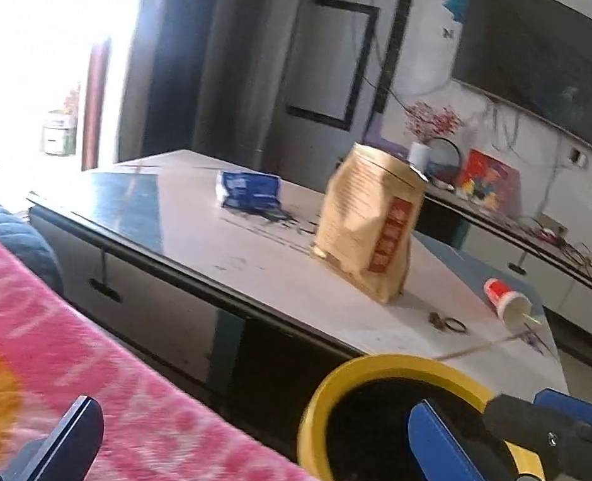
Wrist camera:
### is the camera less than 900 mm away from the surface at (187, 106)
no

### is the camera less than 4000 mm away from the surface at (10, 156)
yes

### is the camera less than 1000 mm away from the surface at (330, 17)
no

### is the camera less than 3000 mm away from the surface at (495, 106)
yes

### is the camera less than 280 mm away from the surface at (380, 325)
no

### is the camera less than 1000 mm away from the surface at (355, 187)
yes

